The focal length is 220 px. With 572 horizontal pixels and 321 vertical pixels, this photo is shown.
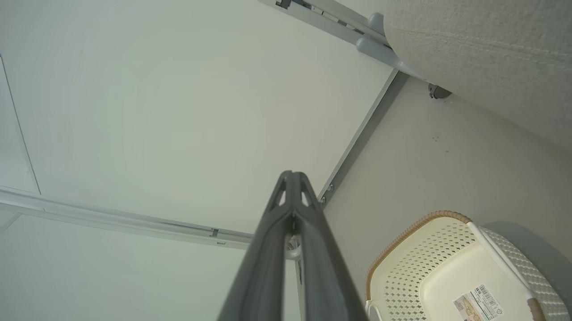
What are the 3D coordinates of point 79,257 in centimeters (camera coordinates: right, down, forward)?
(-73.6, 35.0, 75.4)

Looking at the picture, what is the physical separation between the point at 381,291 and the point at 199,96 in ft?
2.478

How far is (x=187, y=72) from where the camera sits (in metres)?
0.681

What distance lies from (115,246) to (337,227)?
0.888 m

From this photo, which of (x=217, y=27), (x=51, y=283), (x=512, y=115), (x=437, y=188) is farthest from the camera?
(x=51, y=283)

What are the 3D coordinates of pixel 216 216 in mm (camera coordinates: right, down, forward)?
(-319, 270, 1036)

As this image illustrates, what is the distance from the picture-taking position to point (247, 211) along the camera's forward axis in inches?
40.56

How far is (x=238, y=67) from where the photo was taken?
2.245ft

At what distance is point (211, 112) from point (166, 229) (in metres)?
0.605

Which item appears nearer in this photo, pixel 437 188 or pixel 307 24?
pixel 437 188

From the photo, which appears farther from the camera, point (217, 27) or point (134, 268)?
point (134, 268)

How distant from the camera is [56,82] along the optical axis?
65.6cm

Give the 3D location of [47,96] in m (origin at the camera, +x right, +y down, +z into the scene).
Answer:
(-0.774, -0.210, 0.677)

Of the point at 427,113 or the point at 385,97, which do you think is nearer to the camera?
the point at 427,113

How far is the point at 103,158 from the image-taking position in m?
0.821

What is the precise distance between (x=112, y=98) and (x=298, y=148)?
65.8cm

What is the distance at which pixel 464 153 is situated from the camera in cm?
50.1

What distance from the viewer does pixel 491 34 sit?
187mm

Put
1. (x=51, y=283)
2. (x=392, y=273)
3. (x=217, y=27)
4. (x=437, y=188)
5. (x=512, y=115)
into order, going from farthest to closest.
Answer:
1. (x=51, y=283)
2. (x=217, y=27)
3. (x=437, y=188)
4. (x=392, y=273)
5. (x=512, y=115)

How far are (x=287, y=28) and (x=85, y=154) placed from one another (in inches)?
34.00

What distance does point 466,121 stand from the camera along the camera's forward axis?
514 mm

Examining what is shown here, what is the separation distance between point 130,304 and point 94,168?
52.7cm

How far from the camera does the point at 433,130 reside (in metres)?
0.597
